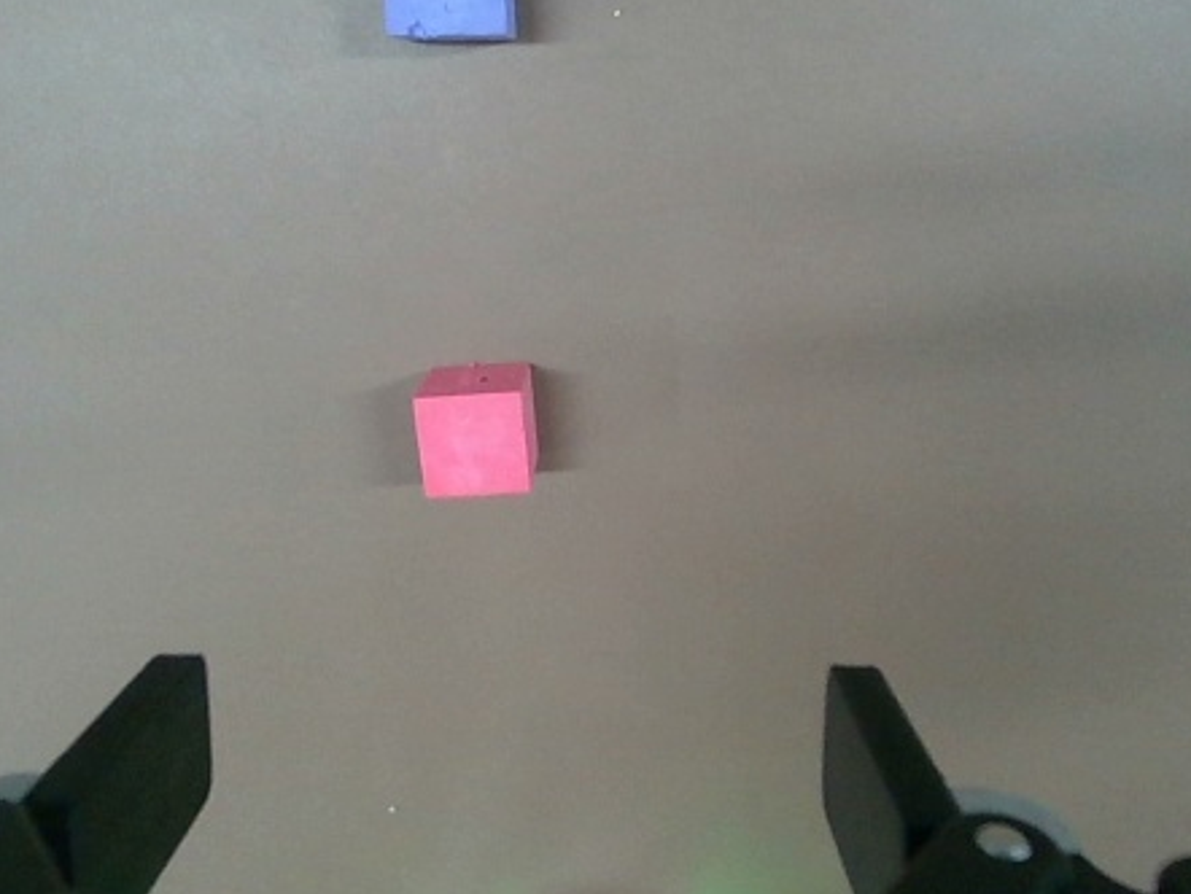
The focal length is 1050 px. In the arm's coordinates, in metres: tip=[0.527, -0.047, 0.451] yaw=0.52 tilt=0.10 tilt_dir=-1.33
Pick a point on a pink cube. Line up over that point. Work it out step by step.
Pink cube: pixel (472, 410)
Spot straight below the gripper: (589, 290)
Offset right in the image ≈ -0.064 m
Offset up in the image ≈ -0.057 m
Image right, in the arm's axes = (cos(yaw), sin(yaw)) = (cos(0.52), sin(0.52)) = (0.868, 0.497)
Image up, in the arm's axes = (-sin(yaw), cos(yaw)) = (-0.497, 0.868)
Move = offset right · image right + offset up · image up = -0.064 · (0.868, 0.497) + (-0.057) · (-0.497, 0.868) = (-0.027, -0.081) m
Goal = tip + move = (0.527, -0.047) + (-0.027, -0.081) = (0.500, -0.128) m
Length of the move = √((-0.027)² + (-0.081)²) = 0.085 m
Lined up already (within 0.02 m)? 0.085 ≥ 0.02, so no
